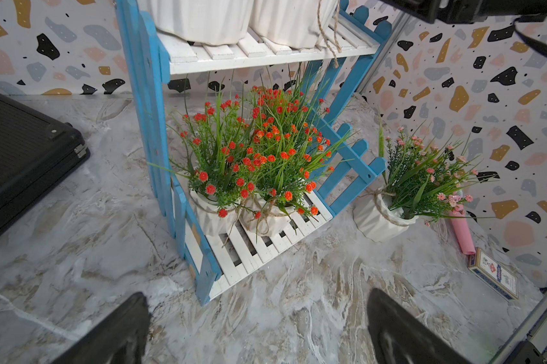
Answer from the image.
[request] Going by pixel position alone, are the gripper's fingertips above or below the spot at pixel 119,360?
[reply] Above
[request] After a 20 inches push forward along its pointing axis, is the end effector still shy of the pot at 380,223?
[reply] No
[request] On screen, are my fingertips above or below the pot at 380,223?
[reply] Below
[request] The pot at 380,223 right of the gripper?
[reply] Yes
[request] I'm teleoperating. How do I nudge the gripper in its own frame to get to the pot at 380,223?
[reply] Right: 9.2 inches, then down: 6.7 inches, then forward: 10.5 inches
